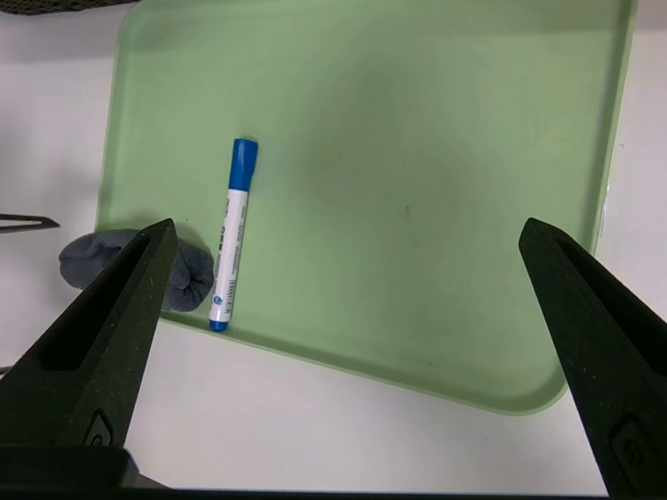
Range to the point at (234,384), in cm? It's about 34.2 cm away.
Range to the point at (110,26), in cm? It's about 41.6 cm away.
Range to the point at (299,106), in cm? It's about 33.9 cm away.
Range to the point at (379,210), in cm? It's about 31.2 cm away.
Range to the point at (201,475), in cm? It's about 34.9 cm away.
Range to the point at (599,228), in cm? It's about 26.9 cm away.
